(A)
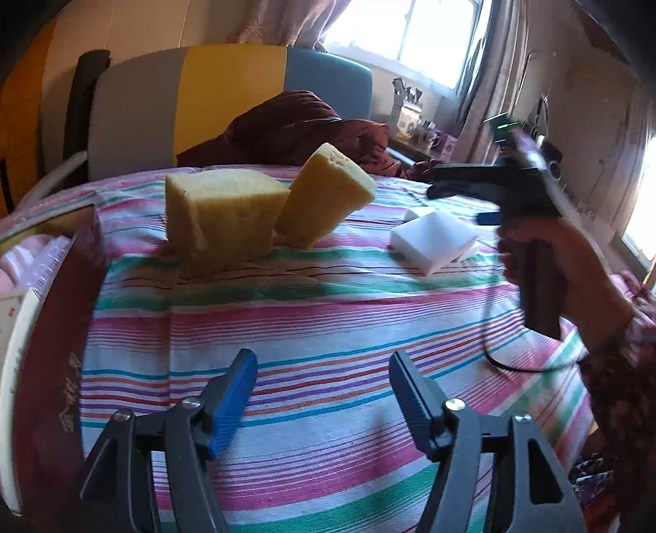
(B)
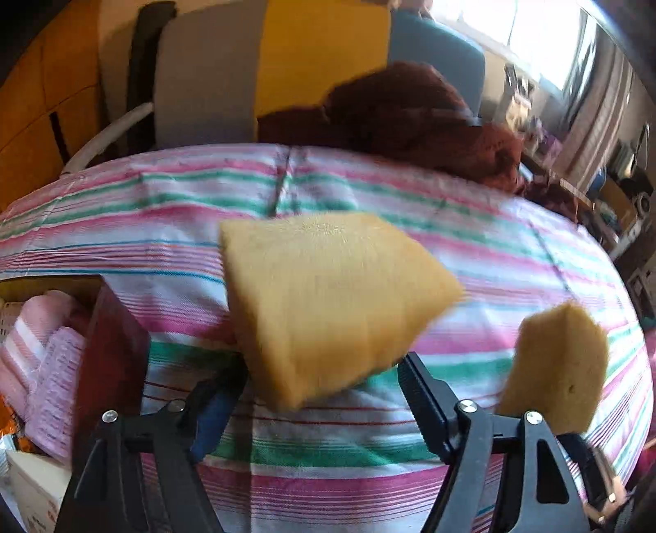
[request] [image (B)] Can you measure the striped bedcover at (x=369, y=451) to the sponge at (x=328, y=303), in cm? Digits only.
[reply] 7.7
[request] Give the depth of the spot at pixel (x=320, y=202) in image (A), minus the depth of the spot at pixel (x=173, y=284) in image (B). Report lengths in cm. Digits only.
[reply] 4.0
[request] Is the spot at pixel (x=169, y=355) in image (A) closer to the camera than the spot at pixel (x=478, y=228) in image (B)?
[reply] Yes.
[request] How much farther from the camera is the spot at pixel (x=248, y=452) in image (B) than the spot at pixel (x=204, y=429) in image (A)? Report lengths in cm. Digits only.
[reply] 2.6
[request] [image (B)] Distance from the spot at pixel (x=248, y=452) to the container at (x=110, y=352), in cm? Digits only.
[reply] 7.4
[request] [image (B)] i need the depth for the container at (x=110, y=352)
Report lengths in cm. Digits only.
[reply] 7.3
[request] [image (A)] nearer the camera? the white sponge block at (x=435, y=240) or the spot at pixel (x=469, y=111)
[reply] white sponge block at (x=435, y=240)
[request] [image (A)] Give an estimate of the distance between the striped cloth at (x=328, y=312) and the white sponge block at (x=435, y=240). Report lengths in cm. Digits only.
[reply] 14.2
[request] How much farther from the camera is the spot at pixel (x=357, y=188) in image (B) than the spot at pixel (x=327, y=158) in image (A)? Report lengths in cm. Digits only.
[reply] 6.0
